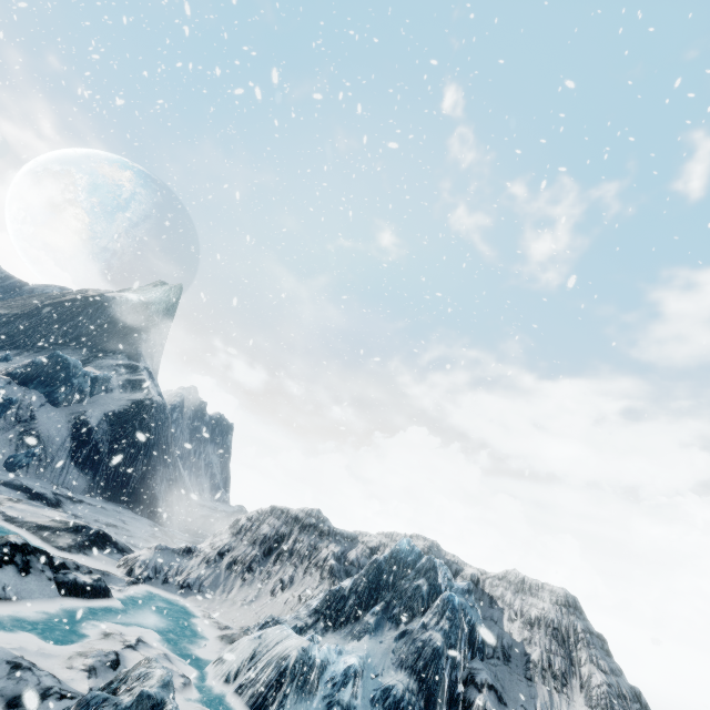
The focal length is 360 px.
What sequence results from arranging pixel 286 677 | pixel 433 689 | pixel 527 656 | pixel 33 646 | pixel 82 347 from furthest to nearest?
pixel 82 347 → pixel 527 656 → pixel 433 689 → pixel 286 677 → pixel 33 646

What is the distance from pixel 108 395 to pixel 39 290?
58097 millimetres

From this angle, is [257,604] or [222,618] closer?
[222,618]

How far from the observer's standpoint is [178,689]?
311 inches

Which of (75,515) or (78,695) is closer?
(78,695)

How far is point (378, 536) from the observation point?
2070cm

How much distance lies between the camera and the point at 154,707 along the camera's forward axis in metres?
5.27

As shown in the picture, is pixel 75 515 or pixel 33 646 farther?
pixel 75 515

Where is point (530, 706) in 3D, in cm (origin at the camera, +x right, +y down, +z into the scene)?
(564, 1126, 1138)

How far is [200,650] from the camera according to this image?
1052 centimetres

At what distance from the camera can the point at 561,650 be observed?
1310 centimetres

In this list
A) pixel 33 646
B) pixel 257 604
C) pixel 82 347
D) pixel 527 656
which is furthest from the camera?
pixel 82 347

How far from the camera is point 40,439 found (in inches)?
1104

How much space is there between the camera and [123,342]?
49625 millimetres

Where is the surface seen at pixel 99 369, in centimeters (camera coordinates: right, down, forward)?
(-2969, 174, 4122)

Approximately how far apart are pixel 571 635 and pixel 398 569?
679cm

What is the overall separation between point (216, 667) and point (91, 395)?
35921mm

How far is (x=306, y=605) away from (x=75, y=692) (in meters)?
9.67

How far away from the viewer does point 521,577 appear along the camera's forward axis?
16.3 m

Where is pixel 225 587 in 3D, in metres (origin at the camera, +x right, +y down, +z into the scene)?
(-5.75, 10.34, 15.79)

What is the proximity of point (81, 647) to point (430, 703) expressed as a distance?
30.9 feet

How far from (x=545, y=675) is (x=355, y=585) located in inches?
281

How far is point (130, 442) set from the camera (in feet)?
112
